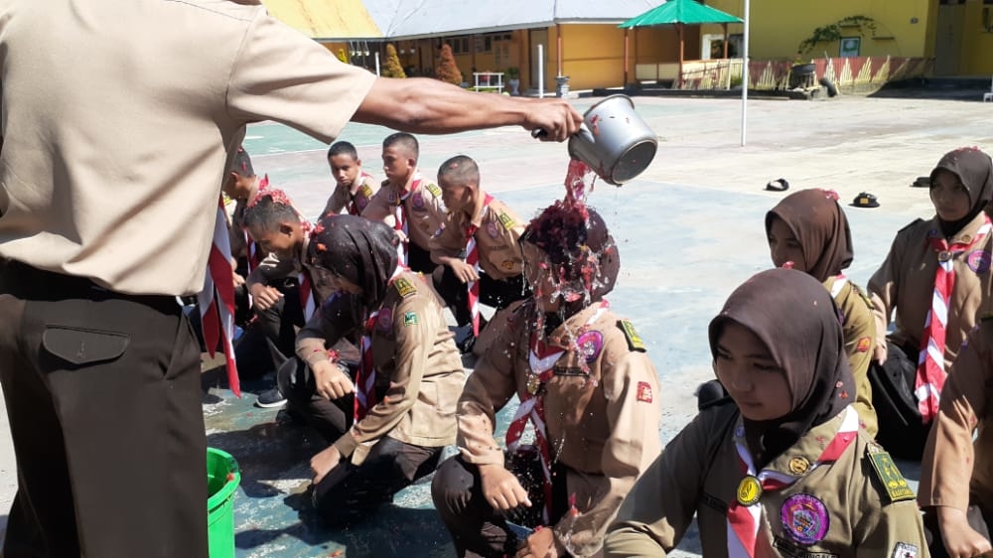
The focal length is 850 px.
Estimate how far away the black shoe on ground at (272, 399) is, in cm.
478.1
